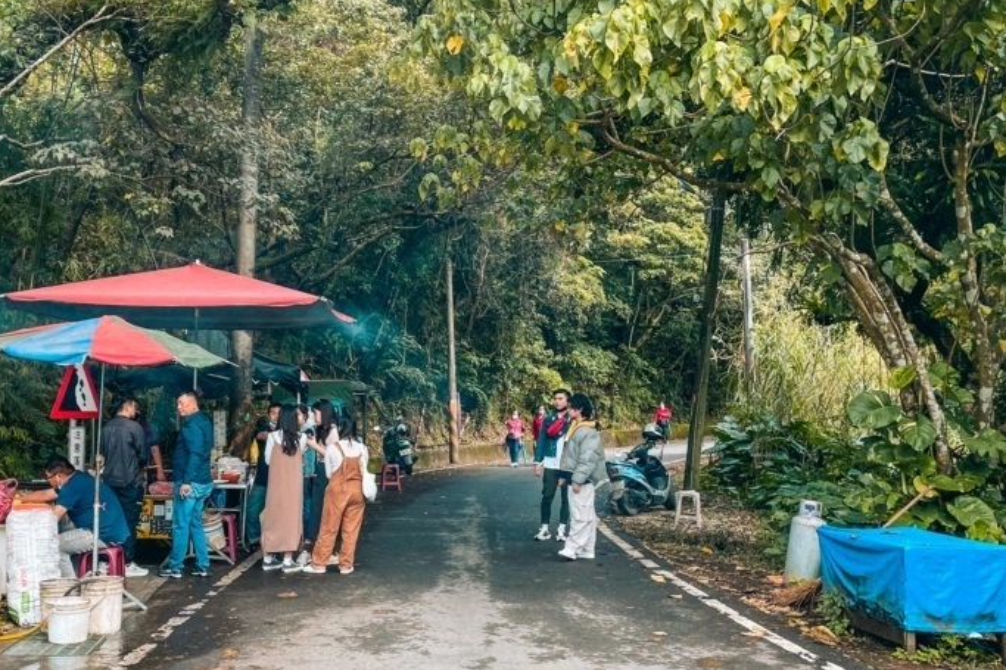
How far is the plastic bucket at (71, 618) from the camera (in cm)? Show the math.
Opposite edges: (67, 596), (67, 645)
Real size ≈ 35.3 cm
Size in the image = 645 − 596 = 49 px
Focal length ≈ 1060 px
Distance = focal length × real size / size in the image = 1060 × 35.3 / 49 = 763.6 cm
